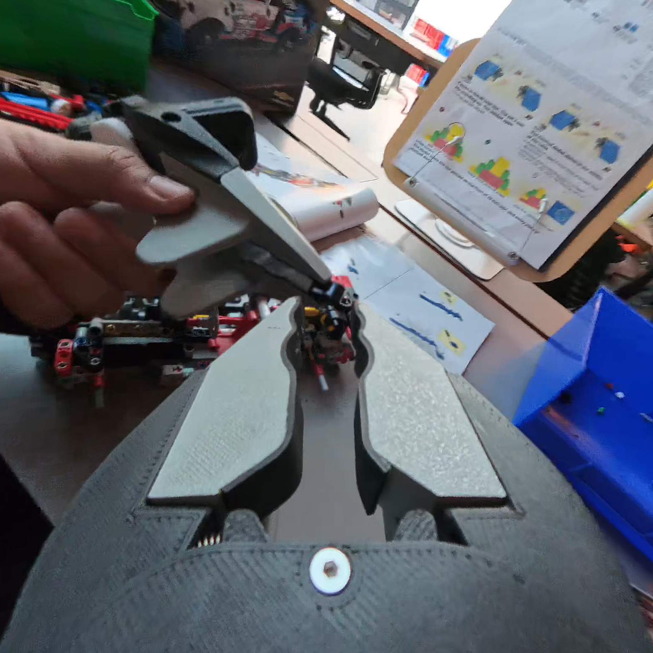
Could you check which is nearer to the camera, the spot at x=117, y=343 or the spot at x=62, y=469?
The spot at x=62, y=469
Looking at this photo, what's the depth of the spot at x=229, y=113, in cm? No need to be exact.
Approximately 23 cm
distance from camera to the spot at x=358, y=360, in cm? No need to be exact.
Approximately 11 cm
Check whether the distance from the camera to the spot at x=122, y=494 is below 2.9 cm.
No
